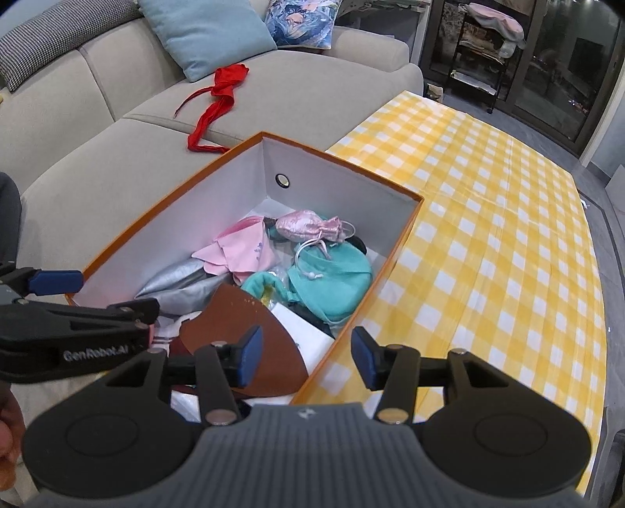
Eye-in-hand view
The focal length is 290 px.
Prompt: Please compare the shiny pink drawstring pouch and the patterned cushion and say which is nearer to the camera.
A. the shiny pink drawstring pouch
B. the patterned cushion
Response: A. the shiny pink drawstring pouch

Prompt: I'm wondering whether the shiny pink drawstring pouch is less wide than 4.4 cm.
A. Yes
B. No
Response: A. Yes

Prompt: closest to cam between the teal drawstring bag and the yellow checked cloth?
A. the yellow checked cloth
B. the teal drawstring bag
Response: B. the teal drawstring bag

